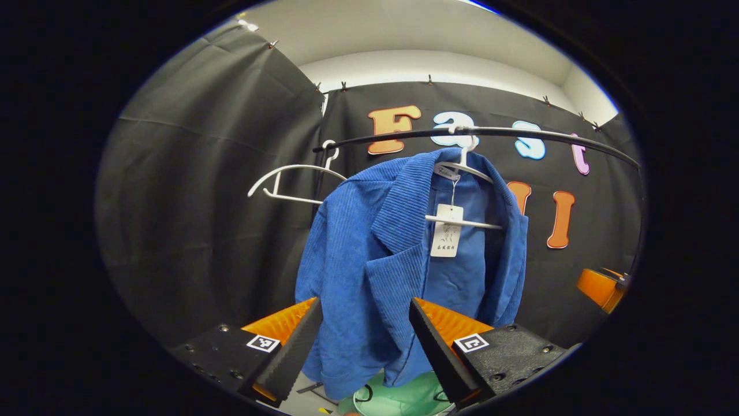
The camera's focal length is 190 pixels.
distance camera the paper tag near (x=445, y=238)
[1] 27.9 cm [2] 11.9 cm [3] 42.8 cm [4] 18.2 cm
[1]
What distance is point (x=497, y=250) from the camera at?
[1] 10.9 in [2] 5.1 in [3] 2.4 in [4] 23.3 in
[1]
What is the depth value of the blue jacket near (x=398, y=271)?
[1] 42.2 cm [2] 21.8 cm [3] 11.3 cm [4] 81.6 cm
[2]
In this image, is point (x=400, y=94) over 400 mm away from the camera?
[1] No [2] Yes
[2]
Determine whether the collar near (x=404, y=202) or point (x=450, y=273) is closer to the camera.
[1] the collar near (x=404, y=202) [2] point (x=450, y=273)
[1]
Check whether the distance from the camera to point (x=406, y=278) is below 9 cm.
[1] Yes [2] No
[2]
